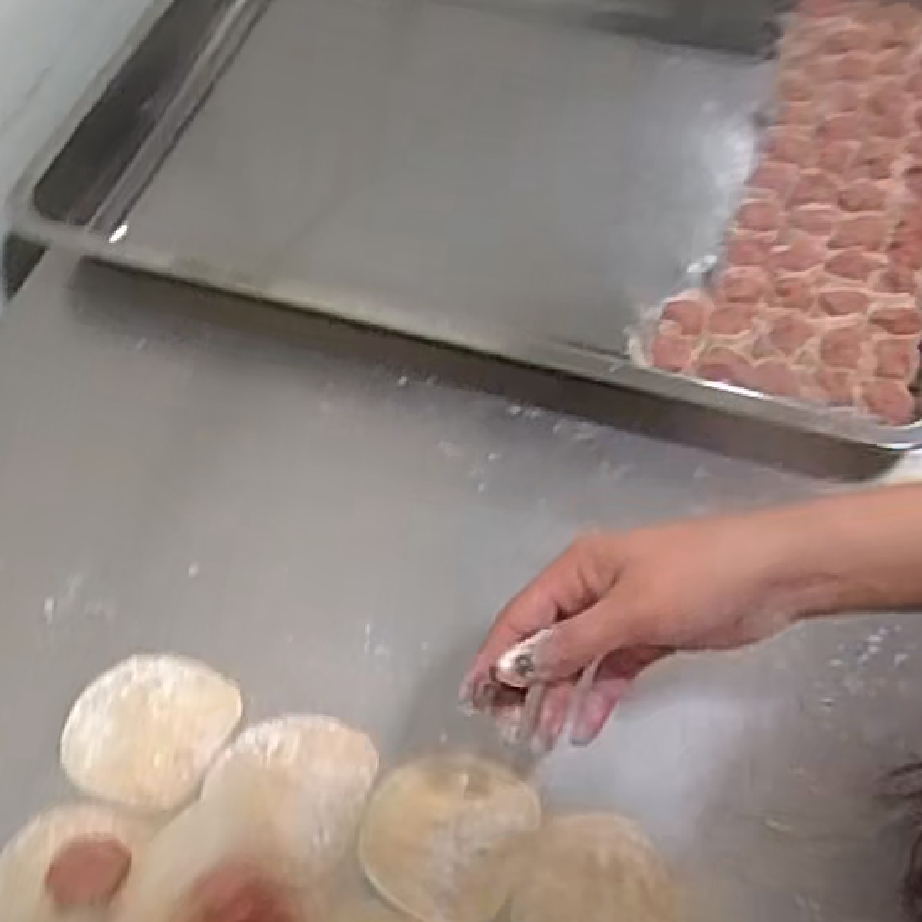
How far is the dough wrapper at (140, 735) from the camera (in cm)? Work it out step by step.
Endpoints: (192, 660), (100, 802)
Real size ≈ 8.8 cm
Size in pixels = √((192 - 100)² + (802 - 660)²) = 169 px
Focal length ≈ 1090 px
Depth = focal length × real size / size in pixels = 1090 × 8.8 / 169 = 56.8 cm
